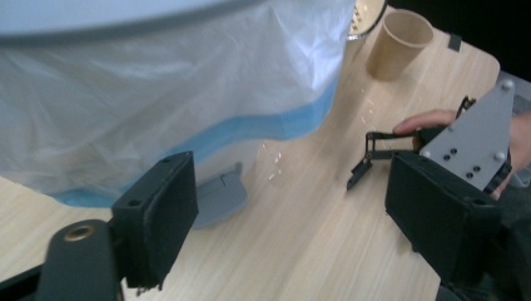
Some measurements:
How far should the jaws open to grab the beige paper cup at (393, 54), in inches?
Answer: 2.4 inches
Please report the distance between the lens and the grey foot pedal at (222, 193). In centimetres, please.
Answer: 28.0 centimetres
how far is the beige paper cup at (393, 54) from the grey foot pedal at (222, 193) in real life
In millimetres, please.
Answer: 300 millimetres
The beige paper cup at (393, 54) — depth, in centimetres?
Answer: 37.4 centimetres
